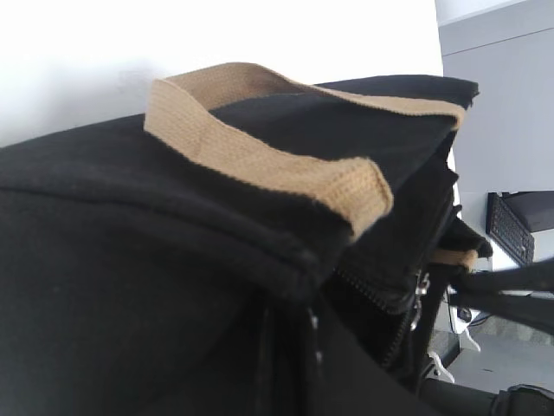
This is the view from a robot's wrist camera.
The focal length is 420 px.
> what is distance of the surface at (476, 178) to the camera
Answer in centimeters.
132.1
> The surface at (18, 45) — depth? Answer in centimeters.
23.4
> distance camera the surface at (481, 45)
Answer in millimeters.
1185
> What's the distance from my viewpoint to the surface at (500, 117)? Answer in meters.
1.219
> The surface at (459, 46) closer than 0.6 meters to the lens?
No
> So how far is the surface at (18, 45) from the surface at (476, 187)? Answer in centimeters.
133.3
